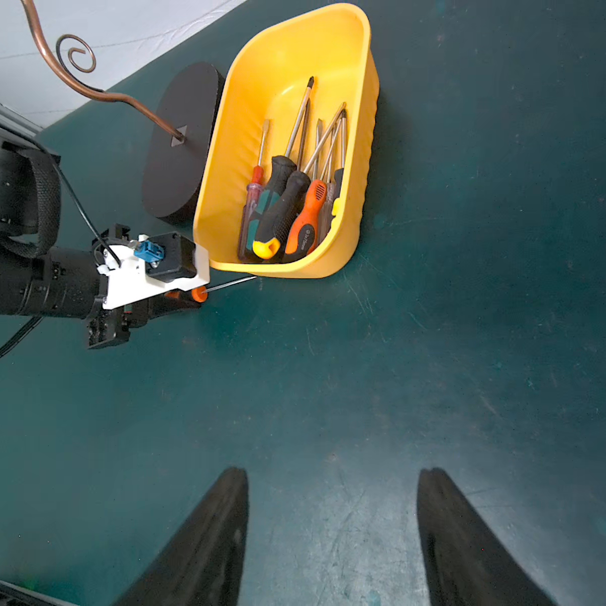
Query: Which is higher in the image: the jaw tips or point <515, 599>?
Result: The jaw tips
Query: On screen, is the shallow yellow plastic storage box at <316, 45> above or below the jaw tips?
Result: Above
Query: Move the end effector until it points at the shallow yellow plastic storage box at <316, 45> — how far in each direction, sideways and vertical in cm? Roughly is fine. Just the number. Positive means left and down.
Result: [0, -15]
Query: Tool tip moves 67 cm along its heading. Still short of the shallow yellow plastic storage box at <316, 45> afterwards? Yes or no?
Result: No
